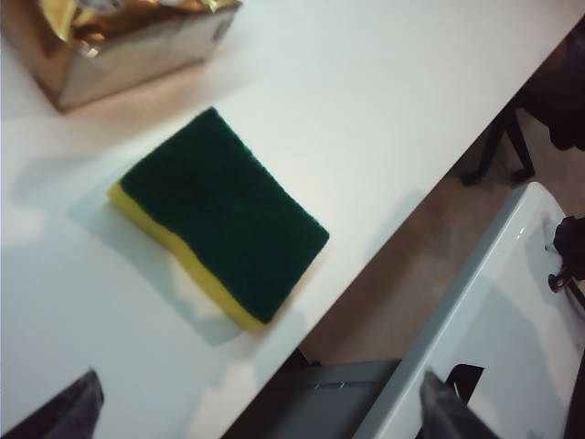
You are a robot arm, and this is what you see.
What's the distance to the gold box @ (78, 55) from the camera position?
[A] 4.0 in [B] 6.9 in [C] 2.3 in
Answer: [B] 6.9 in
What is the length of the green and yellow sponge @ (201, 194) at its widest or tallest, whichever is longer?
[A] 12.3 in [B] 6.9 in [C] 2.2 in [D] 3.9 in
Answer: [D] 3.9 in
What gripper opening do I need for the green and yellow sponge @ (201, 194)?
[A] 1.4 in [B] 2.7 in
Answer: [B] 2.7 in
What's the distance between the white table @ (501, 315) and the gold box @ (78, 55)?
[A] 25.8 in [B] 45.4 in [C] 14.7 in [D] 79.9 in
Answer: [C] 14.7 in
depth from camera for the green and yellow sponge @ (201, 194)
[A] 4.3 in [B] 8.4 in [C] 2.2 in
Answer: [B] 8.4 in
